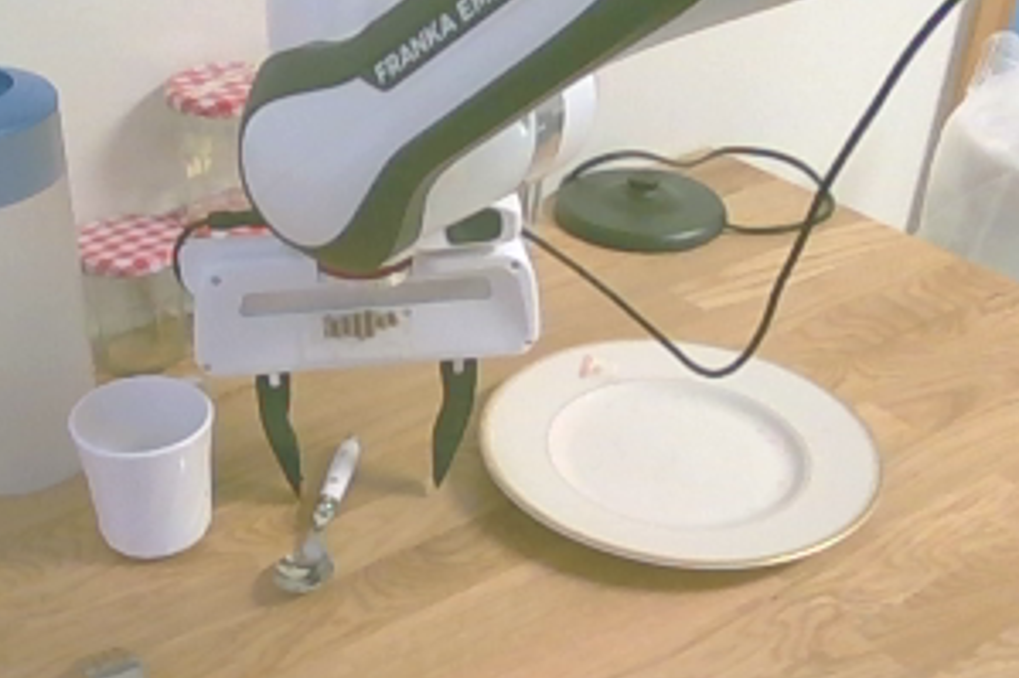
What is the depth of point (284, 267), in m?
0.74
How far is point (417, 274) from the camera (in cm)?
74.5
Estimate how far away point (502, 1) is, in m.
0.47
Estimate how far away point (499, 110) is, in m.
0.50
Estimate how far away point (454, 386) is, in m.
0.80
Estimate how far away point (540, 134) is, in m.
0.60
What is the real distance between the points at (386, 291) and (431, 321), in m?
0.03
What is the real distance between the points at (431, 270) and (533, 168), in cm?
13.1
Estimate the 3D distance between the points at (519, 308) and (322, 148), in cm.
24.0
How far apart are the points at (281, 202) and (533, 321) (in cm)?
23.6
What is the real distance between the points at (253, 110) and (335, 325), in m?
0.21
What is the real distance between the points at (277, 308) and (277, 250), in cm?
3.4
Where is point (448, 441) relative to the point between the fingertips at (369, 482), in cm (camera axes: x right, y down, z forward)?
4.8, -2.5, -2.9
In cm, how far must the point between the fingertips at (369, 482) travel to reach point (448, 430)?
6.6
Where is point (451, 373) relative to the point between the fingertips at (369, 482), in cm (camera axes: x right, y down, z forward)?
4.8, -6.4, -5.8
